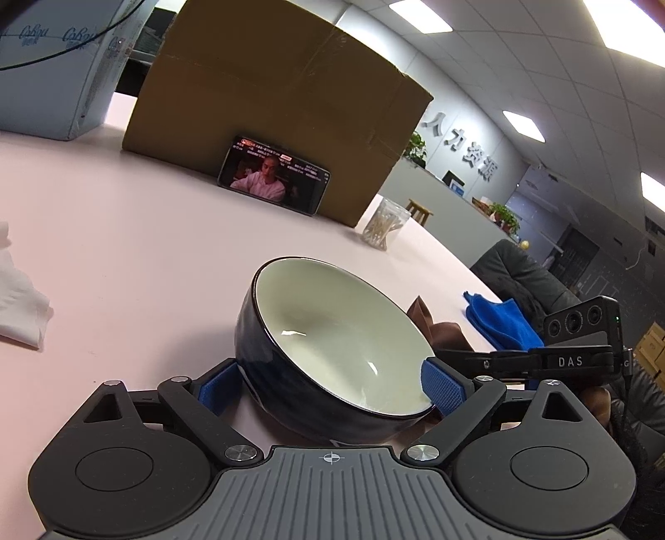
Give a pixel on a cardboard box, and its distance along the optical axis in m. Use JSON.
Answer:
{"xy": [270, 104], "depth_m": 0.372}

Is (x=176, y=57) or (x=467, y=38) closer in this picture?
(x=176, y=57)

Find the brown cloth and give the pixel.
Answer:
[437,327]

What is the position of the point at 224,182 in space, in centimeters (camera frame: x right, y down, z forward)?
(-14.9, -14.4, 39.0)

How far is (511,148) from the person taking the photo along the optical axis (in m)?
4.825

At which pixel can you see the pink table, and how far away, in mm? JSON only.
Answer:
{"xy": [124, 258], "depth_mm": 182}

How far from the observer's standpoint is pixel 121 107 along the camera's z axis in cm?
51.7

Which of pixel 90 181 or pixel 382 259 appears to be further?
pixel 382 259

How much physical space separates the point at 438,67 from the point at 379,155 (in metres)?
4.667

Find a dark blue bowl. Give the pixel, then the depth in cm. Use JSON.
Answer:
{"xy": [332, 340], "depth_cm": 18.8}

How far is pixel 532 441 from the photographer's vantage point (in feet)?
0.184

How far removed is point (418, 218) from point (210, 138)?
9.225ft

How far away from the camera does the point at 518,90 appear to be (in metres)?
2.785

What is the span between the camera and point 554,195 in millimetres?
4844

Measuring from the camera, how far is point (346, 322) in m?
0.197

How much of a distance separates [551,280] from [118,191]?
2102mm

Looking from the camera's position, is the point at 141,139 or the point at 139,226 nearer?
the point at 139,226

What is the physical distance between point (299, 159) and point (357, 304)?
311mm

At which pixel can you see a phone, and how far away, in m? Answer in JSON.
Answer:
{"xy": [274, 175], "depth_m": 0.420}

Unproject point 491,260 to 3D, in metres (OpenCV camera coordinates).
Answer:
(1.064, -0.186, 1.896)

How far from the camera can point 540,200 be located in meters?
5.130

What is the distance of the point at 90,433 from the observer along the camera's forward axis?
0.052 m

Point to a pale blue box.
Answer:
(50, 74)
